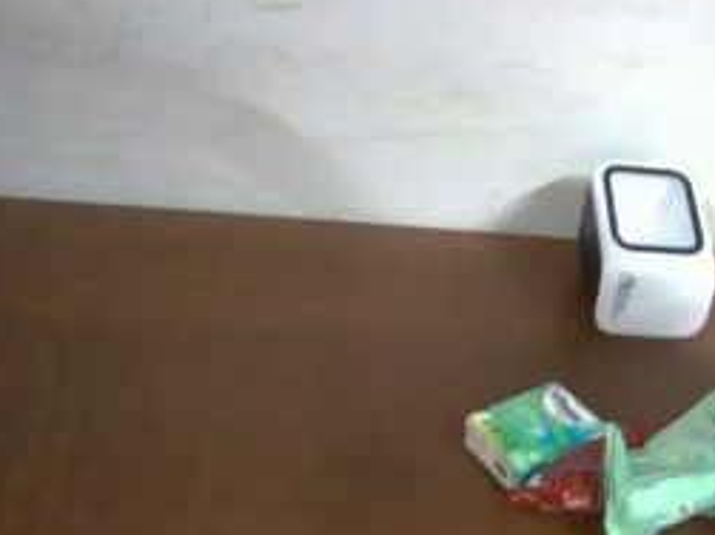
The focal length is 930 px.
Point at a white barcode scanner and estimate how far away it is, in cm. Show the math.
Location: (645, 246)
Edge pixels: (648, 166), (648, 334)
Size in the image = 334 - 166 = 168 px
Real size ≈ 13.4 cm
Distance from the camera = focal length * real size / size in the image = 930 * 13.4 / 168 = 74.2 cm
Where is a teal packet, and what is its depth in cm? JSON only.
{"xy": [676, 482], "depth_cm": 55.1}
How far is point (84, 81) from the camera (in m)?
0.68
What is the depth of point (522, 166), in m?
0.76
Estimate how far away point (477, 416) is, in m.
0.59
